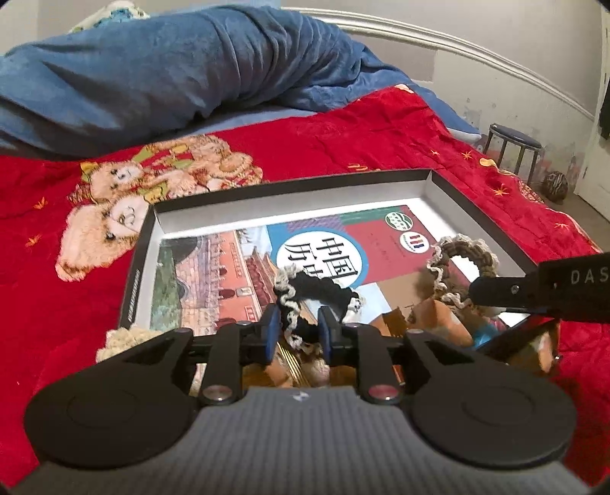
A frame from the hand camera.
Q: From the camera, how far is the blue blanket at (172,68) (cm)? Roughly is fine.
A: 43 centimeters
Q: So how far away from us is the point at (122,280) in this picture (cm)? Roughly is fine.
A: 22 centimeters
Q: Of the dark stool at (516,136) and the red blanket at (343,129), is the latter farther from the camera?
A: no
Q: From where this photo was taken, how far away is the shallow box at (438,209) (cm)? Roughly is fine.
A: 31 centimeters
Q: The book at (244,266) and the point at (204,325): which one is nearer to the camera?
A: the point at (204,325)
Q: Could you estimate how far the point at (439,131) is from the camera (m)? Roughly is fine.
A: 0.51 meters
